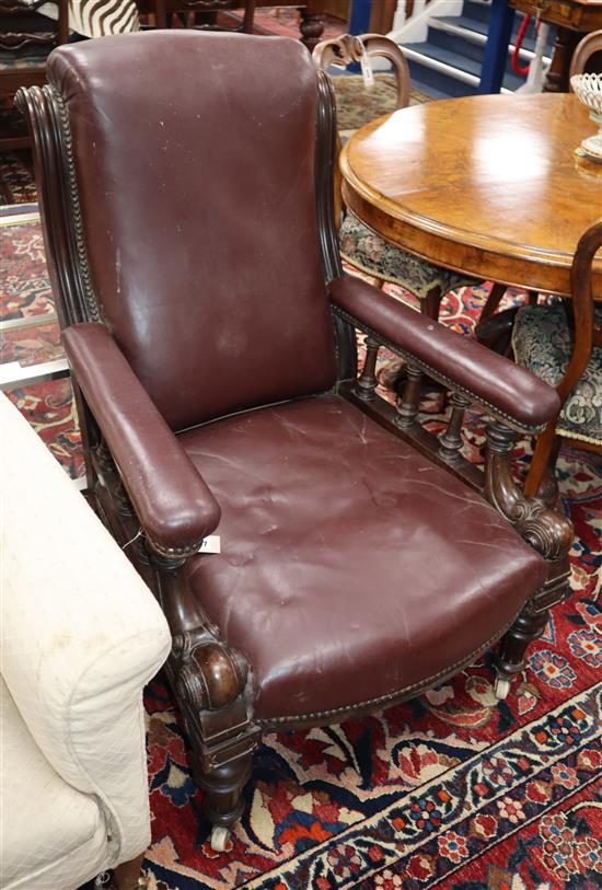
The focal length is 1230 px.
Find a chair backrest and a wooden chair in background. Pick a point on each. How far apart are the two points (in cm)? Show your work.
Chair backrest: pixel (203, 215), depth ≈ 215.6 cm
Wooden chair in background: pixel (350, 224), depth ≈ 308.0 cm
Difference across the image ≈ 33.3 cm
Depth difference = 308.0 − 215.6 = 92.4 cm
Distance = √(difference across the image² + depth difference²) = √(33.3² + 92.4²) = 98.2 cm
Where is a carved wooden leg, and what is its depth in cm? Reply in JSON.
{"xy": [208, 701], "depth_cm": 182.5}
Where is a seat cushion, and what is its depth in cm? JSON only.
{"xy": [348, 556], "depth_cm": 200.7}
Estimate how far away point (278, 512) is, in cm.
208.5
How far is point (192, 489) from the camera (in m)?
1.77
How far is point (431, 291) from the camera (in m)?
2.95
